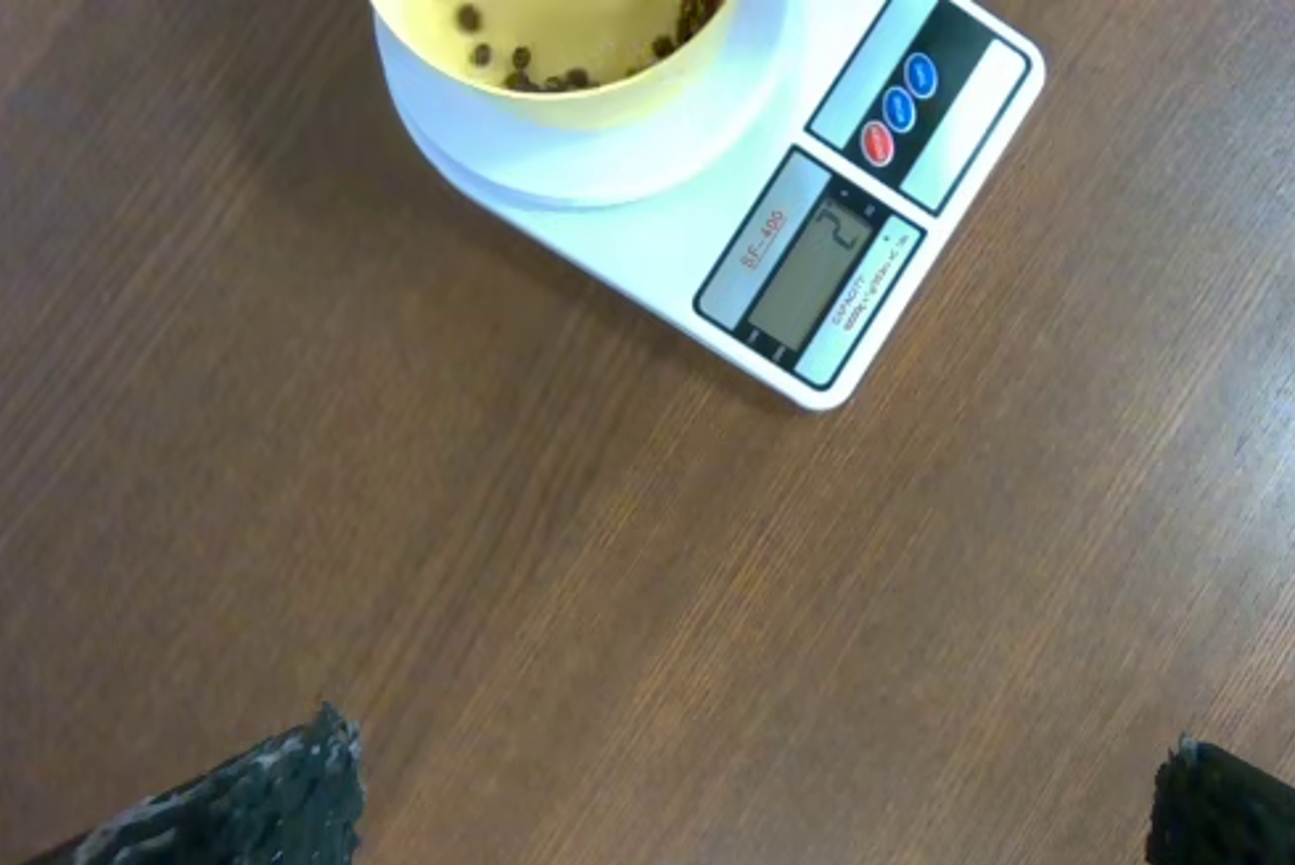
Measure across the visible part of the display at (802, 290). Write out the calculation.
True span ≈ 5.1 cm
Opposite edges: (774, 336), (851, 213)
Span in pixels = √((851 - 774)² + (336 - 213)²) = 145 px
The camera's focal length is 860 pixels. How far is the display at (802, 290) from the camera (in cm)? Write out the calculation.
Depth = focal length × true span / span in pixels = 860 × 5.1 / 145 = 30.2 cm
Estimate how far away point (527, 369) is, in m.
0.314
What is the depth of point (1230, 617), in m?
0.300
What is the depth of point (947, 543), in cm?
30.4
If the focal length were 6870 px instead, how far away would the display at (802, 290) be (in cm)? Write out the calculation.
Depth = focal length × true span / span in pixels = 6870 × 5.1 / 145 = 241.6 cm
